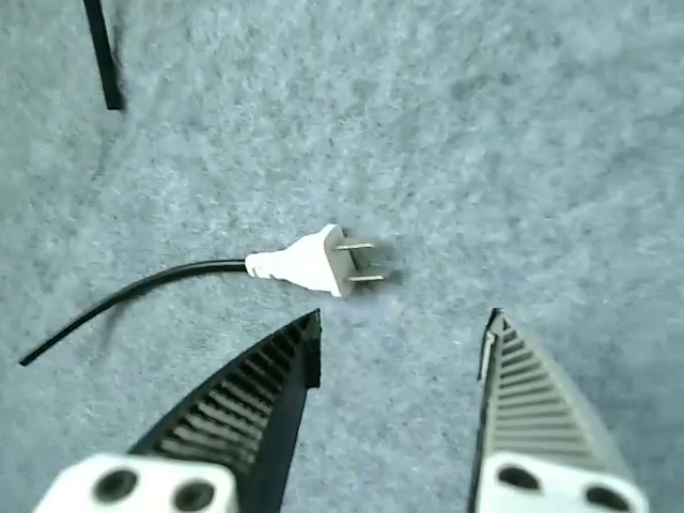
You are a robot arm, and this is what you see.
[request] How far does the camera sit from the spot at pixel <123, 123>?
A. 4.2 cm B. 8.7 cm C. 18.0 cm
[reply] C. 18.0 cm
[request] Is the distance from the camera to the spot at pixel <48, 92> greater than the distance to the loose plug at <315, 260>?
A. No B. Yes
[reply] B. Yes
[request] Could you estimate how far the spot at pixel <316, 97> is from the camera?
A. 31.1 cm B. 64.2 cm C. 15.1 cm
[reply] C. 15.1 cm
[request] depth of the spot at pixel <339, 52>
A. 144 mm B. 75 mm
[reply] A. 144 mm
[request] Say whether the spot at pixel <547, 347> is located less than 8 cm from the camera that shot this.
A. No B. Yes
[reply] A. No
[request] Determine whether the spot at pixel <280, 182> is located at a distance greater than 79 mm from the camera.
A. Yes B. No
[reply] A. Yes
